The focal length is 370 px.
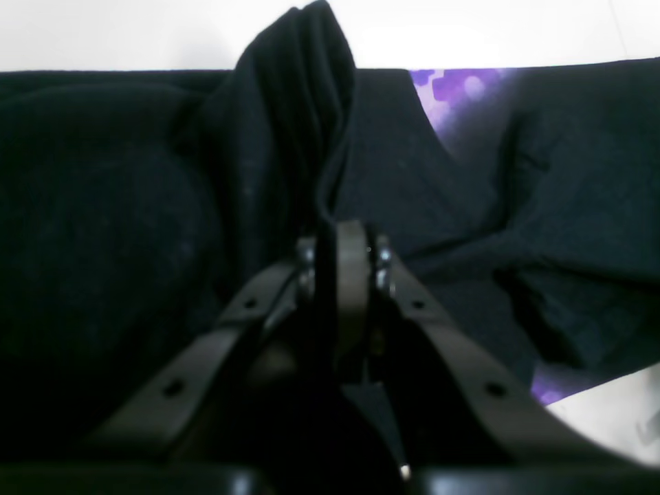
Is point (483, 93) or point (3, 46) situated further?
point (483, 93)

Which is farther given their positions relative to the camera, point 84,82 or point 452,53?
point 452,53

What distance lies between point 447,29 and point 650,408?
0.835ft

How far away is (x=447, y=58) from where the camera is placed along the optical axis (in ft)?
0.652

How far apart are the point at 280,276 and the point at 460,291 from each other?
3.93 inches

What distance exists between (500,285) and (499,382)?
4.77 inches

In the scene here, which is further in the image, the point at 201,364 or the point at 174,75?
the point at 174,75

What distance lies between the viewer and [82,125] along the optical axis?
12.7 centimetres

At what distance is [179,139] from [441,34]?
15.1cm

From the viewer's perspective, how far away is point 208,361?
0.068m

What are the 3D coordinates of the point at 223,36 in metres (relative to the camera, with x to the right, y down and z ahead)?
(-0.046, -0.091, 0.162)

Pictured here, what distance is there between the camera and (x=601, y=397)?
8.18 inches

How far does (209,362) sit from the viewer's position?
0.068 m

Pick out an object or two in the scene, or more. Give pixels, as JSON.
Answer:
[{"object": "T-shirt", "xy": [295, 124]}]

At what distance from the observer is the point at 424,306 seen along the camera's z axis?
0.085 metres

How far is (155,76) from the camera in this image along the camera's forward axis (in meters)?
0.149

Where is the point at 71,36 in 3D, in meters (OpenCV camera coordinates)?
(-0.100, -0.081, 0.145)

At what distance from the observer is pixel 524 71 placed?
0.690 feet
